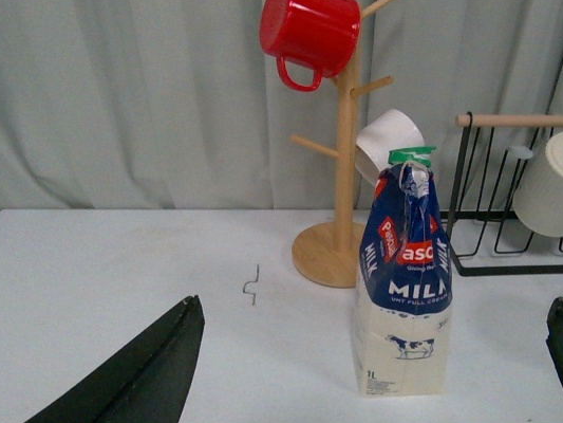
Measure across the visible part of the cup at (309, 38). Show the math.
Physical size ≈ 8.8 cm
Opposite edges: (260, 23), (352, 52)
Size in the image = √((352 - 260)² + (52 - 23)²) = 96 px
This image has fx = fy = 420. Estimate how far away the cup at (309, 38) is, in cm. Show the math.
Distance = focal length · physical size / size in the image = 420 · 8.8 / 96 = 38.5 cm
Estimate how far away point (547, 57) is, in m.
0.511
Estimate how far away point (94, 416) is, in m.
0.064
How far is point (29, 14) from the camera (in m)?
0.448
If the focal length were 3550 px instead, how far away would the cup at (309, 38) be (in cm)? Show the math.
Distance = focal length · physical size / size in the image = 3550 · 8.8 / 96 = 325.4 cm
